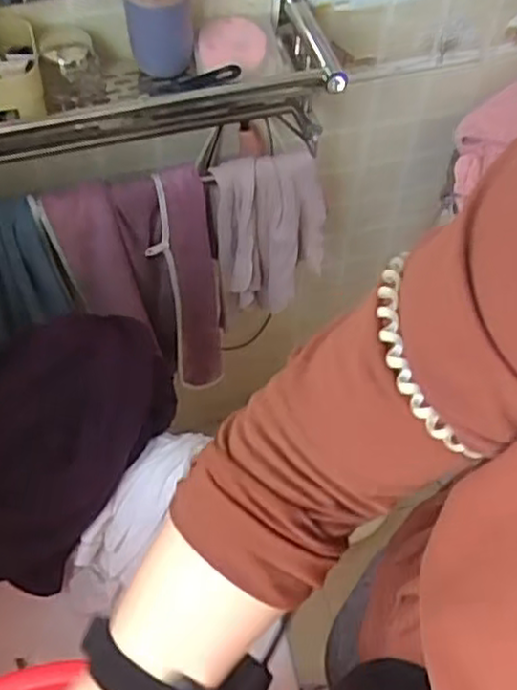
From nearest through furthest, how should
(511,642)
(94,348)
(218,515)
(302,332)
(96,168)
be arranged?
(511,642) → (218,515) → (94,348) → (96,168) → (302,332)

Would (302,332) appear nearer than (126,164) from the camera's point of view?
No

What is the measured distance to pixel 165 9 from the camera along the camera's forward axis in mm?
659

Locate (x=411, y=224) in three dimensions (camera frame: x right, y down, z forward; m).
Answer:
(0.246, -0.195, 1.136)

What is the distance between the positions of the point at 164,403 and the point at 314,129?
34.8cm

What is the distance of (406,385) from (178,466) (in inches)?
16.42

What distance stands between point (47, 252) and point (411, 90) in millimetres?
505

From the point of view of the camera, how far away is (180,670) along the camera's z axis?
373 millimetres

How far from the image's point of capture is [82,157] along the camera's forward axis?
0.810 meters

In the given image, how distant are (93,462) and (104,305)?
0.280m

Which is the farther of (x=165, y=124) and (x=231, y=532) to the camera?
(x=165, y=124)

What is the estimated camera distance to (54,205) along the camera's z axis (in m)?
0.761

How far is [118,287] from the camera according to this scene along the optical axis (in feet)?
2.851

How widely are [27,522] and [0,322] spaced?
296mm

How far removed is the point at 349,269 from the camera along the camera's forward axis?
3.873 feet

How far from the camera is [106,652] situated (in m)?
0.381

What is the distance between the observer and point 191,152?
0.867 meters

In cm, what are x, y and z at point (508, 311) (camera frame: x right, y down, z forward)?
(9.0, -1.2, 25.5)

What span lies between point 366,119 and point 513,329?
2.375 ft

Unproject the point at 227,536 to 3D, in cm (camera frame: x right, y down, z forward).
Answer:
(-1.6, 9.7, 36.3)

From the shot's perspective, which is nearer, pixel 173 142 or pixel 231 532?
pixel 231 532

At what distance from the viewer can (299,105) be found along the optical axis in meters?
0.794

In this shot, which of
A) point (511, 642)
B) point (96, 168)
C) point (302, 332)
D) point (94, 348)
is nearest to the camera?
point (511, 642)
